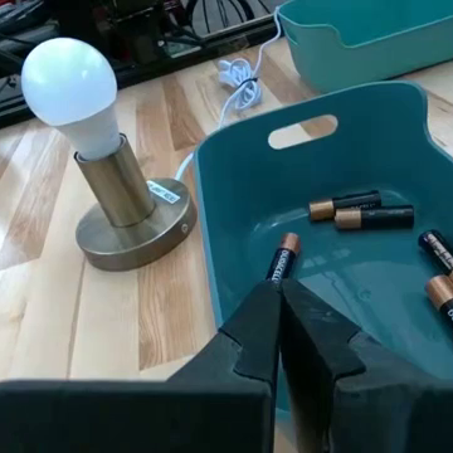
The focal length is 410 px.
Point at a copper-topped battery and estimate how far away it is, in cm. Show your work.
Pixel: (324, 208)
Edge pixels: (310, 212), (380, 198)
Apparent size = sqrt((380 - 310)^2 + (212 - 198)^2) = 71 px
True size ≈ 4.8 cm
Depth = focal length * true size / apparent size = 410 * 4.8 / 71 = 27.7 cm
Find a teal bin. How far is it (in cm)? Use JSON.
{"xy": [349, 52], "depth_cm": 40.0}
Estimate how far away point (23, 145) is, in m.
0.577
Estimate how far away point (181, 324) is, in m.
0.252
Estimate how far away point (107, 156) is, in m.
0.285
